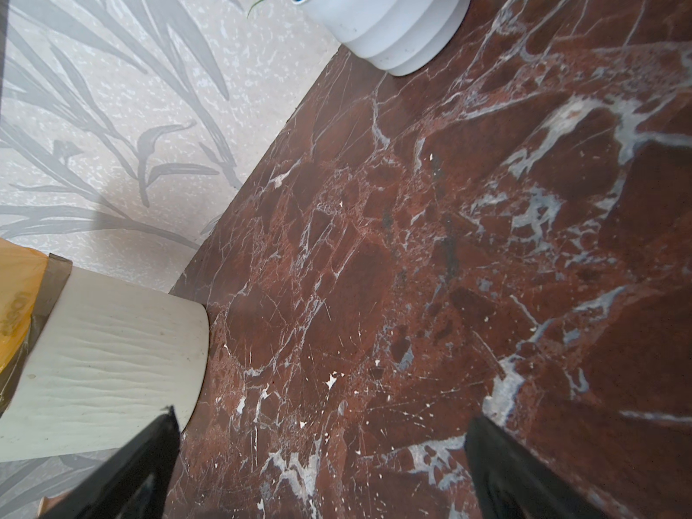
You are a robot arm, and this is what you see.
1. Which of the spot at (511, 312) and the spot at (45, 77) is the camera farther from?
The spot at (45, 77) lies farther out.
2. Which of the spot at (211, 393) and the spot at (269, 366) is the camera farther from?
The spot at (211, 393) lies farther out.
3. Which of the spot at (633, 94) and the spot at (275, 114) is the camera farther from?
The spot at (275, 114) lies farther out.
4. Quick one: depth of the spot at (71, 150)?
About 44.9 cm.
